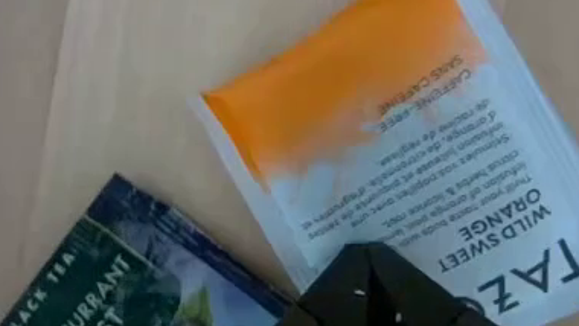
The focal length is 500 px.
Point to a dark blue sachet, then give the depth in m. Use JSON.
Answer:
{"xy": [110, 306], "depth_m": 0.103}

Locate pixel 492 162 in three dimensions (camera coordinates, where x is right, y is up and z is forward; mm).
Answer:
(42, 0, 101)

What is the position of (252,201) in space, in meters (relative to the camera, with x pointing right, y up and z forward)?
(-0.008, -0.008, 0.106)

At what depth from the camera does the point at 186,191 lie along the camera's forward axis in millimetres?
106

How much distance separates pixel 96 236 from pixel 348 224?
0.05 meters

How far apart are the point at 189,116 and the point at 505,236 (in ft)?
0.23

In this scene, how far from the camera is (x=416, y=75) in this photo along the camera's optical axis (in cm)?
10.2

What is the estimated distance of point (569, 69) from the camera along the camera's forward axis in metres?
0.10

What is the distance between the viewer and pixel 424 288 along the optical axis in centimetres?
8.0

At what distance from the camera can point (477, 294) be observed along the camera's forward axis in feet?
0.33

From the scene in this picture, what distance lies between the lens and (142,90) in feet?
0.35

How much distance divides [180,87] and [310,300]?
0.179 ft

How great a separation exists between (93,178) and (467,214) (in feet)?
0.26

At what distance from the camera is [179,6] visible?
0.11 meters

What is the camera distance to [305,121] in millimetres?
103
